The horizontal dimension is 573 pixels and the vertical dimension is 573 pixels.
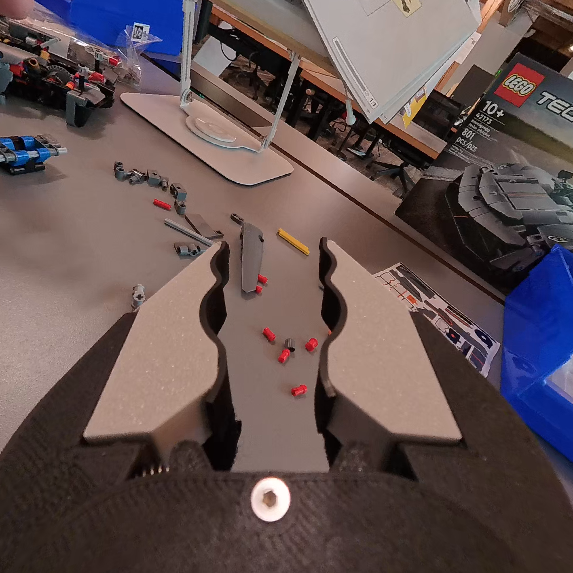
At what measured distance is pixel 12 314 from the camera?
6.77 inches

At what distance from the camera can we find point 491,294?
0.510 metres

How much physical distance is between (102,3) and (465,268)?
28.13 inches

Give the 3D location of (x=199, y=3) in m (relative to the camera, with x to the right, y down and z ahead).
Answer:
(-0.205, -0.664, 0.728)

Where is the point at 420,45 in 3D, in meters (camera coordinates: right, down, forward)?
(0.149, -0.269, 0.359)

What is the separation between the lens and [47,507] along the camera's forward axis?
0.052 meters

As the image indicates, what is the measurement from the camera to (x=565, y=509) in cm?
5.5

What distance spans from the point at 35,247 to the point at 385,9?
0.413 metres

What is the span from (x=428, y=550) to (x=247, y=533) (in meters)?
0.025

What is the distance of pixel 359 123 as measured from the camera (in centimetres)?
390.4

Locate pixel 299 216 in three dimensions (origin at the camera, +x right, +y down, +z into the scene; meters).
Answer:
(0.015, -0.089, 0.408)

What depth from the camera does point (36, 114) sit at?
1.015 ft

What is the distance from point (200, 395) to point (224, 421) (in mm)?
128

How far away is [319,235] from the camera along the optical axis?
39.6 cm

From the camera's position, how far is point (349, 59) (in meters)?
0.326

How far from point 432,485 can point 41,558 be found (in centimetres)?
5.9

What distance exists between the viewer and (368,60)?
335mm

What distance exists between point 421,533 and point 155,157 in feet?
1.283
